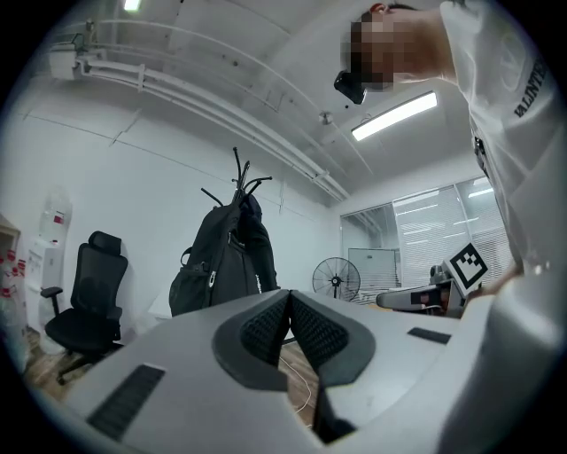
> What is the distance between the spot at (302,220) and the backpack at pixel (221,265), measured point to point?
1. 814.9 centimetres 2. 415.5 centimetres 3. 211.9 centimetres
3.
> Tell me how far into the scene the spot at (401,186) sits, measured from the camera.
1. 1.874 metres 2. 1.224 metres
1.
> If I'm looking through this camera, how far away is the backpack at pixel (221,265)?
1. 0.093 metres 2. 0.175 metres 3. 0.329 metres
3.
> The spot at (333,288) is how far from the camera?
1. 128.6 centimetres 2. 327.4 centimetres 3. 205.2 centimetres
3.
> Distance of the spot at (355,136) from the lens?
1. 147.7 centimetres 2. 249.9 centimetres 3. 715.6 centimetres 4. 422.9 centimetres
1.
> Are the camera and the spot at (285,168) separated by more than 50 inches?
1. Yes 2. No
1.
